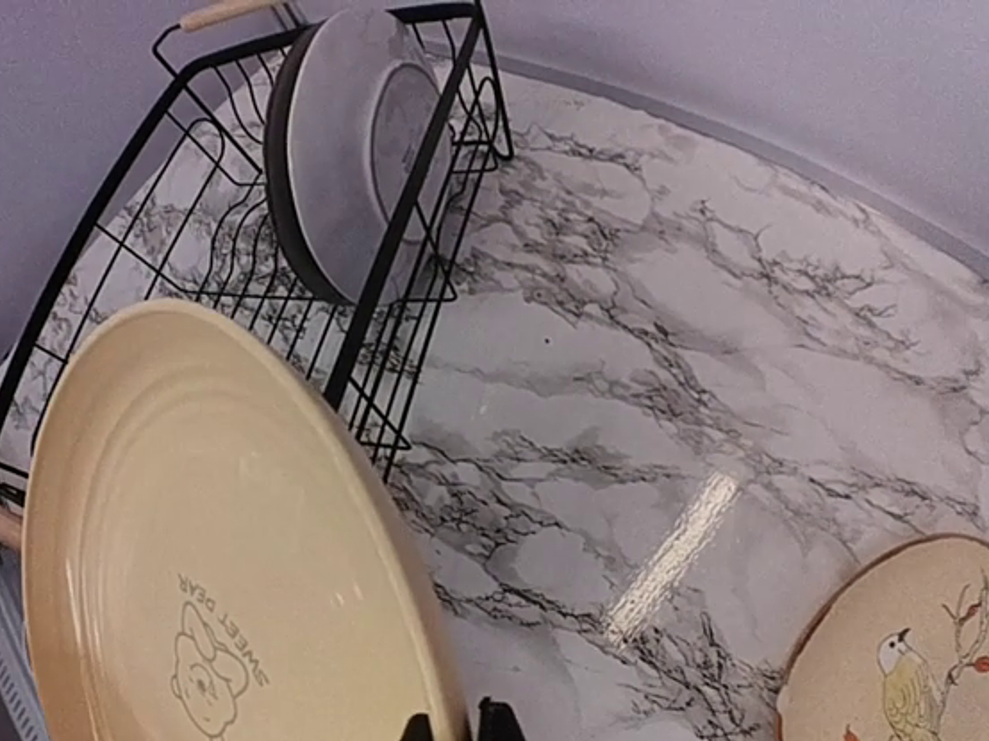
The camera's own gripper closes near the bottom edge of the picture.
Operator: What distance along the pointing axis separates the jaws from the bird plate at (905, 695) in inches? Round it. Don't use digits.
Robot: Four inches
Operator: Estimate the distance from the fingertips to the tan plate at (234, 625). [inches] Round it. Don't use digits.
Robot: Three inches
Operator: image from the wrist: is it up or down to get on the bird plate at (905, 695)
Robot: Down
